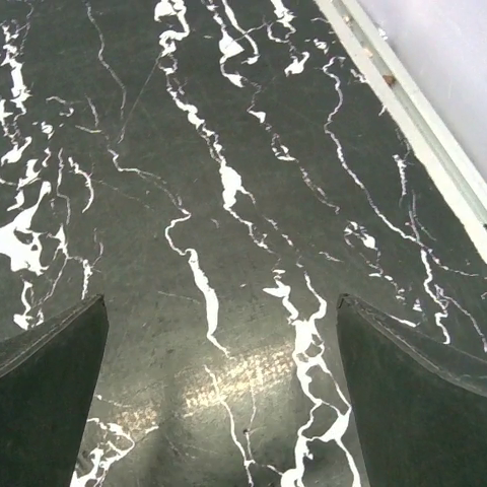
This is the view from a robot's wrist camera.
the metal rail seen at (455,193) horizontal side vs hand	right
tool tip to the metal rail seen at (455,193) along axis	4.1in
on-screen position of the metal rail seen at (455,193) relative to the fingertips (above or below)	above
